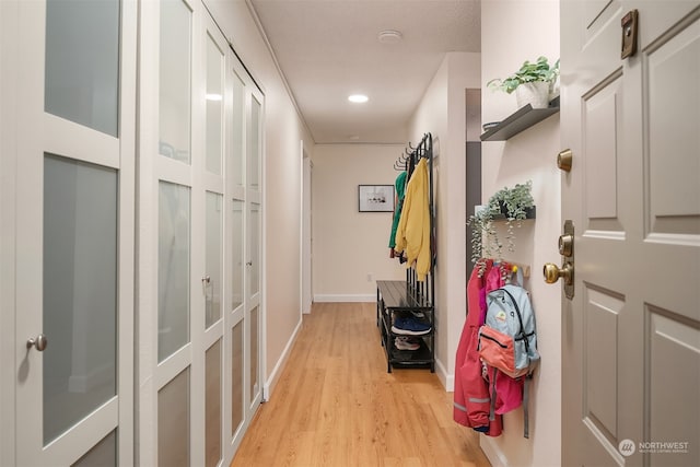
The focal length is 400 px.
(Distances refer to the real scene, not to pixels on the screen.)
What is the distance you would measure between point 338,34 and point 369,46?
28cm

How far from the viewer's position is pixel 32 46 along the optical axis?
2.41 ft

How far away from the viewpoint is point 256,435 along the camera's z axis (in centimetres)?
229

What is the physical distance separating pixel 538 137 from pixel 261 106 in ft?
5.96

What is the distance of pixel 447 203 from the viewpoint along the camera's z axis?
304 centimetres

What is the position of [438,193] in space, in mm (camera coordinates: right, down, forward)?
(734, -338, 3365)

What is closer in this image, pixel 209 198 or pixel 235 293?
pixel 209 198

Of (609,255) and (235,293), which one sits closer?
(609,255)

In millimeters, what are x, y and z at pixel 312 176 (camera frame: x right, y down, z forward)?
(-588, -886, 6285)

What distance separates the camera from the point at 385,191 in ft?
20.8

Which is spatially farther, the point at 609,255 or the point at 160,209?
the point at 160,209

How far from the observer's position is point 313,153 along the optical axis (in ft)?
20.5

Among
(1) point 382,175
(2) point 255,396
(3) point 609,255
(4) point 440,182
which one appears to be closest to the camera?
(3) point 609,255

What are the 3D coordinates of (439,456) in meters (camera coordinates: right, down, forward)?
(0.46, 1.15, 2.08)

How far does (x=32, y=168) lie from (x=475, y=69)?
294 centimetres

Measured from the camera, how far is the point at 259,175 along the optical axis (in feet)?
8.54

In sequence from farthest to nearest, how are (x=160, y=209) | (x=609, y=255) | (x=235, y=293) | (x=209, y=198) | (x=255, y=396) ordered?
(x=255, y=396) → (x=235, y=293) → (x=209, y=198) → (x=160, y=209) → (x=609, y=255)

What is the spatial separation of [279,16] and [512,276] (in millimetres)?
2043

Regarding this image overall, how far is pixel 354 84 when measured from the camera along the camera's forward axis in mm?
3664

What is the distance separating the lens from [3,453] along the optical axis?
675 millimetres

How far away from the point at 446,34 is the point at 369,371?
8.62 feet

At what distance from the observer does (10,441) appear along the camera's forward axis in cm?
69

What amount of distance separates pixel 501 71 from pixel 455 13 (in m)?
0.80
